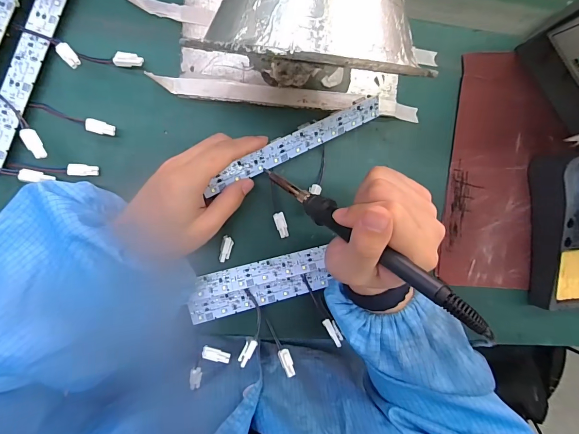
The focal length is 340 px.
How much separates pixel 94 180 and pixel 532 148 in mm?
464

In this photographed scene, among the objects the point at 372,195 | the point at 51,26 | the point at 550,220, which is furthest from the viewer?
the point at 550,220

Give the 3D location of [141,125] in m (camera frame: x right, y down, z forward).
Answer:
(-0.143, -0.088, 0.321)

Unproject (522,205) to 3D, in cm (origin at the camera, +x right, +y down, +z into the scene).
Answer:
(26.3, -1.4, 38.8)

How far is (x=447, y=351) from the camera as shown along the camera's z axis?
0.989 feet

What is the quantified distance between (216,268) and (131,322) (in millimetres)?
89

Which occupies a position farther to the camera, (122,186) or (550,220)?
(550,220)

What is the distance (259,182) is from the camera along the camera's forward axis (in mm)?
340

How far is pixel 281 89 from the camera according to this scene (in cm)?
33.6

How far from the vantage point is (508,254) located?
39.3 centimetres

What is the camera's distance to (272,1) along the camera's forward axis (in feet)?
0.583

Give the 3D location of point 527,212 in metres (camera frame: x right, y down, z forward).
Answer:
(0.270, -0.005, 0.390)

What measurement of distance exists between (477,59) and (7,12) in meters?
0.451

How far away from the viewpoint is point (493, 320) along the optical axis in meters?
0.413

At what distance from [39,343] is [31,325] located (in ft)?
0.049

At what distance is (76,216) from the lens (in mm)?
242

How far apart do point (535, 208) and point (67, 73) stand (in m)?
0.501

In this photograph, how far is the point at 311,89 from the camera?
13.50 inches

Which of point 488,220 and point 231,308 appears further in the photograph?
point 488,220

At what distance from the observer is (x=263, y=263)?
0.343 m

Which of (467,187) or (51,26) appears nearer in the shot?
(51,26)

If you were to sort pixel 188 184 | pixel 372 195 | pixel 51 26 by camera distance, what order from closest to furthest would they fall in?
pixel 372 195
pixel 188 184
pixel 51 26

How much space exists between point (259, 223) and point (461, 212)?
8.82 inches
